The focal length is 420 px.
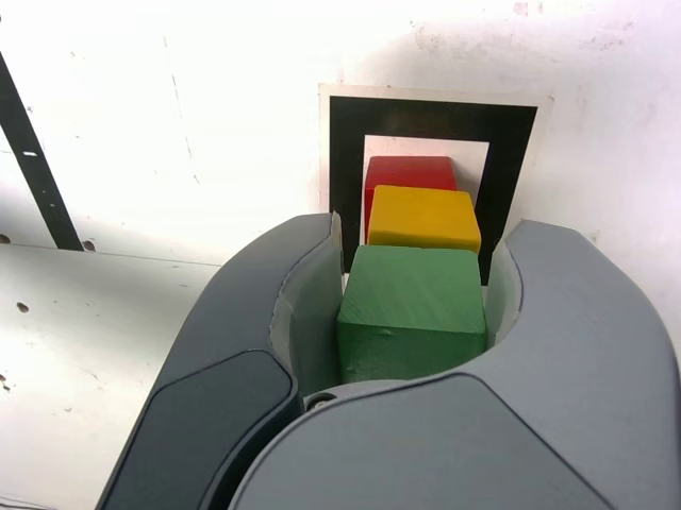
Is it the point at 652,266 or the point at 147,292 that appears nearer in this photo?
the point at 652,266

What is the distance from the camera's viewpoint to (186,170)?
0.236 m

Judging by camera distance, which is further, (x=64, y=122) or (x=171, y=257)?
(x=171, y=257)

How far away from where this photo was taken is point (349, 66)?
193 mm

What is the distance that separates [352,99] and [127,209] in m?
0.156

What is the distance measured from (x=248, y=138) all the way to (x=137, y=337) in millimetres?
198

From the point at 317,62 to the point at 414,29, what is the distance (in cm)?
4.6

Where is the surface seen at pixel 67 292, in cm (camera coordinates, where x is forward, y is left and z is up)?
(30.8, 20.2, -2.8)

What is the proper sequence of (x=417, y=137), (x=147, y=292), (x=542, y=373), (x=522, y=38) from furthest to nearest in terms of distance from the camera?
(x=147, y=292) > (x=417, y=137) > (x=522, y=38) > (x=542, y=373)

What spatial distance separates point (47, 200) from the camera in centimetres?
26.1

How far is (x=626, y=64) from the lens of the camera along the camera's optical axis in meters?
0.177

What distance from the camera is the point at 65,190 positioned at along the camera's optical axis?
25.6 cm

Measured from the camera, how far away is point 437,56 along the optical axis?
0.186 metres

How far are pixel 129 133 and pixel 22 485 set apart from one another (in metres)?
0.538

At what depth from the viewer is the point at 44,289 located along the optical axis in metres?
0.309

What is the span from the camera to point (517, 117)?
0.640 feet

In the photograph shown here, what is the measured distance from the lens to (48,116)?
0.229 metres

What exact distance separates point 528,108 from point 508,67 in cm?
2.2

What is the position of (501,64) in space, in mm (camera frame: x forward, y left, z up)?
(184, -73, 85)

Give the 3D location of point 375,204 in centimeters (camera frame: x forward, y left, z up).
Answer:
(16.2, -1.5, 2.0)

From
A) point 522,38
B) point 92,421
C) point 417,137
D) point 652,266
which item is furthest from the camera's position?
point 92,421

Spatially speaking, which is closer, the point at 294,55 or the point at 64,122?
the point at 294,55

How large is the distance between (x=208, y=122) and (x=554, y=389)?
0.681ft
